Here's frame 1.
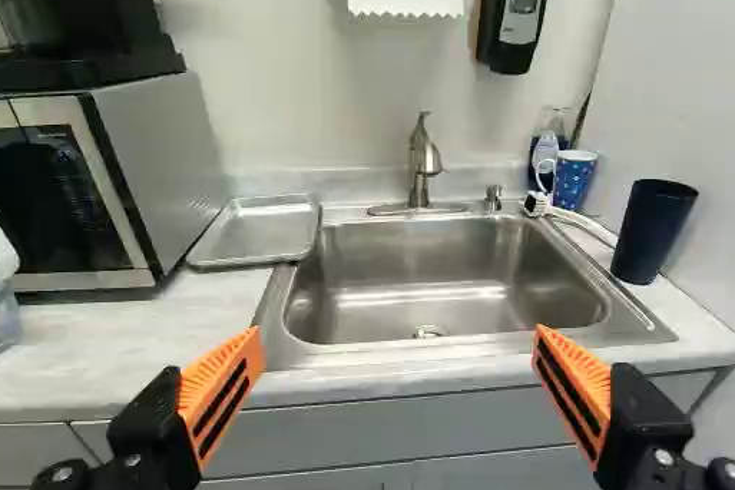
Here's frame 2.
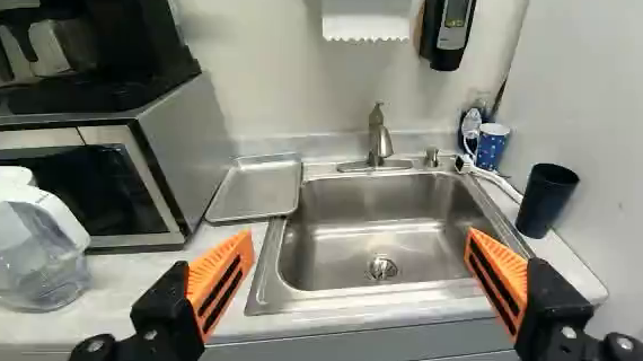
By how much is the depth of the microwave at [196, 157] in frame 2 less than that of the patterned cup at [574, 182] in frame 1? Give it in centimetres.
12.7
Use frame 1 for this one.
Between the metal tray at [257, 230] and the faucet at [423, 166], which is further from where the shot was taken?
metal tray
